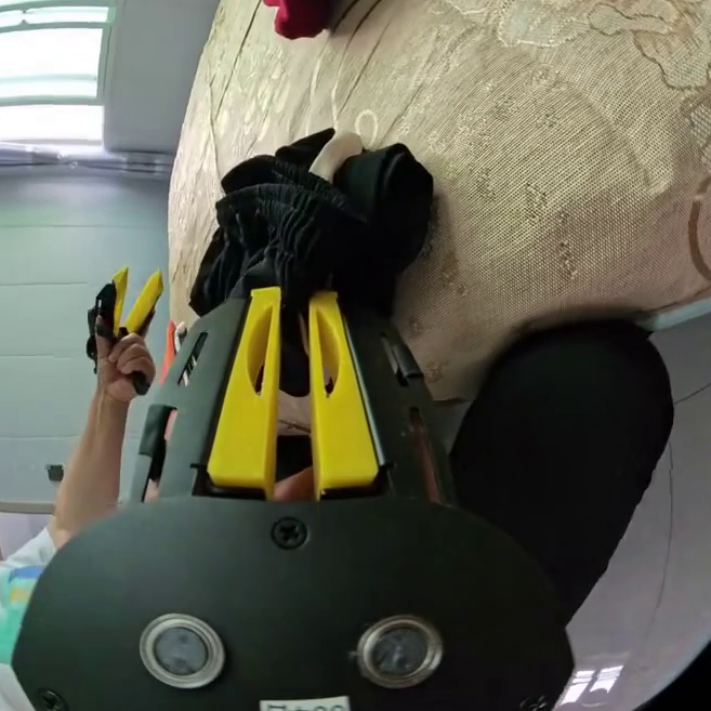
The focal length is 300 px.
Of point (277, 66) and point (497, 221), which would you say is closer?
point (497, 221)

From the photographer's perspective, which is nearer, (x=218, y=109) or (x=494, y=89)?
(x=494, y=89)

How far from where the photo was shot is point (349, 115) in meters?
0.344

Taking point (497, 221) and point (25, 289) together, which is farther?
point (25, 289)

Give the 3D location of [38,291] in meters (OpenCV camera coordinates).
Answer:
(-2.977, -0.486, 1.821)

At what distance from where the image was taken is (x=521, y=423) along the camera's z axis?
0.771 ft

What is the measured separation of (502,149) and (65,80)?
3939mm

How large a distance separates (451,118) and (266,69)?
645 mm

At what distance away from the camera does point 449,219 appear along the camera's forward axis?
9.79 inches

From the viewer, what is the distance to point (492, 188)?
212 millimetres

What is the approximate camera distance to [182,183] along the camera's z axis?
5.001ft

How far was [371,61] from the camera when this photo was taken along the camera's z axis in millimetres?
288

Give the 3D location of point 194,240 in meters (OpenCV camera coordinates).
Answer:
(-0.750, -0.528, 1.225)

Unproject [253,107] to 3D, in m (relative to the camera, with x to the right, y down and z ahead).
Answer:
(-0.248, -0.653, 0.604)

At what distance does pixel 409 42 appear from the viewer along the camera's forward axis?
0.775ft

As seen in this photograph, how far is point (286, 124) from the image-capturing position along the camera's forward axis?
48.2cm

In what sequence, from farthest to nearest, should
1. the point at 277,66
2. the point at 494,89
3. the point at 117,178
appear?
the point at 117,178
the point at 277,66
the point at 494,89

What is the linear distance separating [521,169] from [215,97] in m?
1.350

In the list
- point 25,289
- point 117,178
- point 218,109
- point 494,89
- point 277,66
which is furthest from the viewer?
point 117,178

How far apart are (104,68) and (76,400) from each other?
313.4 cm

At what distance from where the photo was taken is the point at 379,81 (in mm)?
289

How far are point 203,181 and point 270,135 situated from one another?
706mm

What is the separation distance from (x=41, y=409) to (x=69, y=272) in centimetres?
138.8
